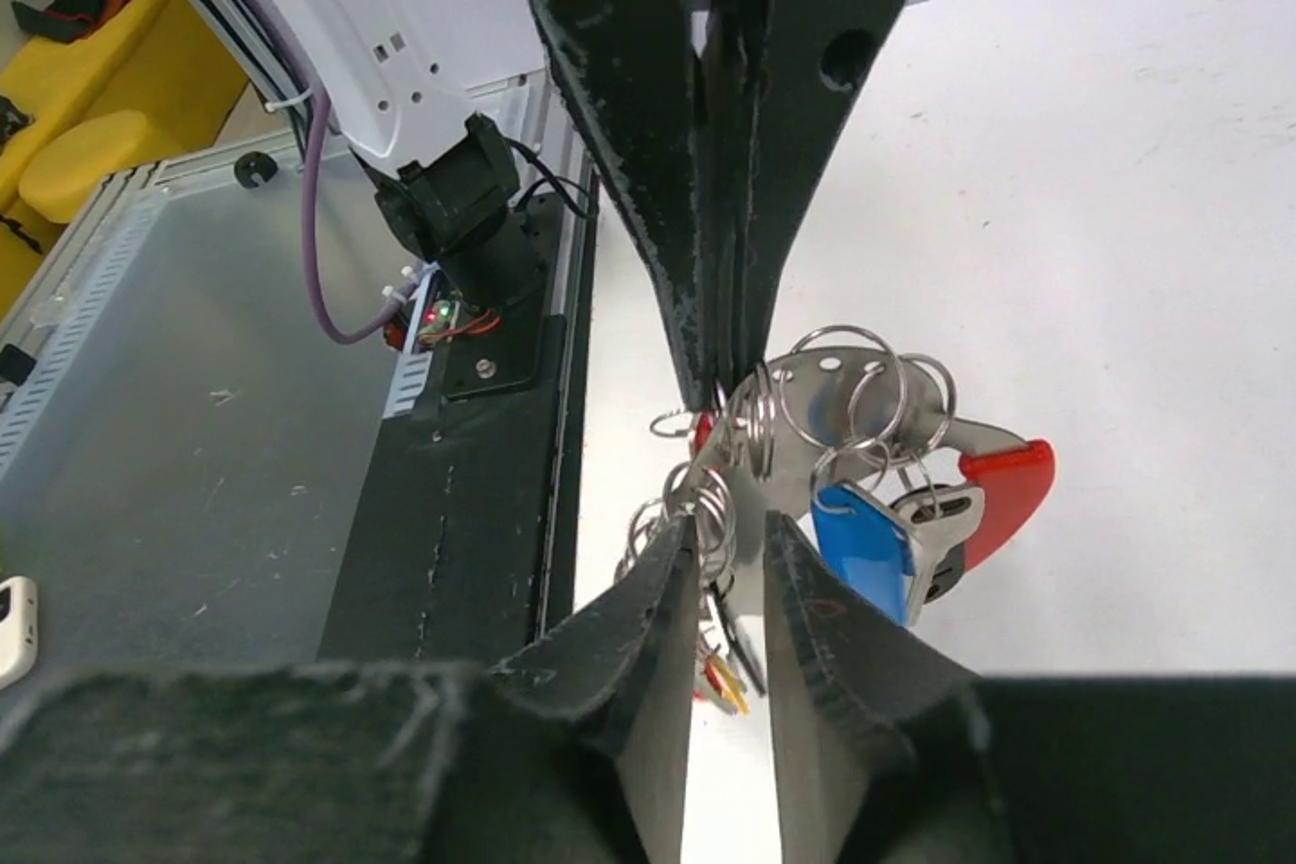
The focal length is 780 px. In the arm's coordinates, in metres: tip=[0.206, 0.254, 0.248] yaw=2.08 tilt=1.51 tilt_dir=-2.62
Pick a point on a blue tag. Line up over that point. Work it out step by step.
Blue tag: pixel (866, 553)
Where the gripper would land: (749, 569)
Error right in the image ≈ 0.025 m
Error up in the image ≈ 0.001 m
Image right, in the arm's axes = (cos(yaw), sin(yaw)) = (cos(2.08), sin(2.08)) = (-0.487, 0.873)
Image up, in the arm's axes = (-sin(yaw), cos(yaw)) = (-0.873, -0.487)
Move = error right · image right + error up · image up = 0.025 · (-0.487, 0.873) + 0.001 · (-0.873, -0.487) = (-0.013, 0.021) m
New position = tip + move = (0.206, 0.254) + (-0.013, 0.021) = (0.193, 0.275) m
Length of the move = √((-0.013)² + 0.021²) = 0.025 m
Lined up before moving (within 0.02 m)? 0.025 ≥ 0.02, so no
